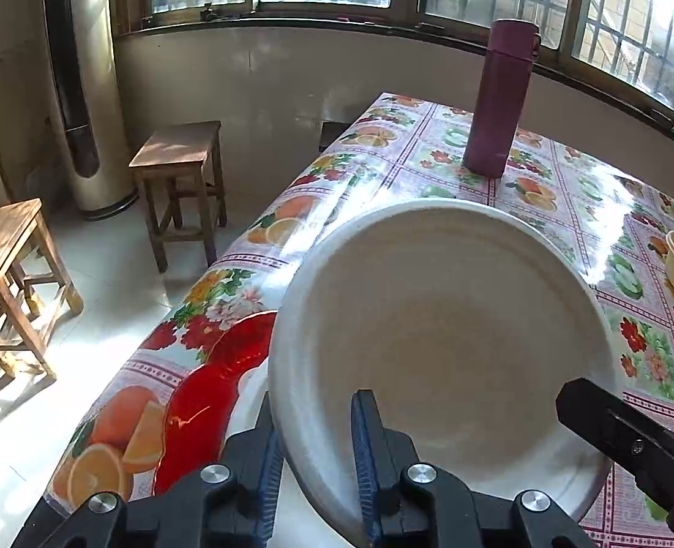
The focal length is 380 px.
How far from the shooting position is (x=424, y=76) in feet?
3.95

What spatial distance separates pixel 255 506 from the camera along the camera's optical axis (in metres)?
0.07

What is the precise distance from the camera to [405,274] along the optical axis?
0.14 m

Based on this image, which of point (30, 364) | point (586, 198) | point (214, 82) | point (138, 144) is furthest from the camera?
point (138, 144)

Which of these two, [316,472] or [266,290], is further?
[266,290]

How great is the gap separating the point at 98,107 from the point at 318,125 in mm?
993

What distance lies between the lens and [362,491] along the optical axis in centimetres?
7.6

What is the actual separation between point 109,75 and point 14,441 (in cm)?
152.2

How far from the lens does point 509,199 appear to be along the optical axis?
0.44 m

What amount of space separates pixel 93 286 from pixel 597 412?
5.168 ft

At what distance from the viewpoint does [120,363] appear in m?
1.04

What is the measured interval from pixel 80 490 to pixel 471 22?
158.9 cm

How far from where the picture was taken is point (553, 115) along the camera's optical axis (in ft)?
3.61

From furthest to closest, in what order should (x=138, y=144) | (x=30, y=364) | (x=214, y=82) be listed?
(x=138, y=144)
(x=214, y=82)
(x=30, y=364)

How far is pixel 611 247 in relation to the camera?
1.284 feet

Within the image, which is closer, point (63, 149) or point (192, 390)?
point (192, 390)

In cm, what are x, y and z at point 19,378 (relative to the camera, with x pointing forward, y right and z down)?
(91.6, -108.6, 33.6)

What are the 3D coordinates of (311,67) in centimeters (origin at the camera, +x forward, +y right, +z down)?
(131.1, -9.0, -80.8)

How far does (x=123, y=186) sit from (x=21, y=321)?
1034 millimetres

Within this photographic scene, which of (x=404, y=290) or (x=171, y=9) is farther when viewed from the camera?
(x=171, y=9)

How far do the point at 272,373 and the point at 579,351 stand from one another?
0.12m

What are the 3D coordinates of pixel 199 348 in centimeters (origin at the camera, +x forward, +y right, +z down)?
(22.2, -8.6, 4.6)

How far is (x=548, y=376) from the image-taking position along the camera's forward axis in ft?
0.45
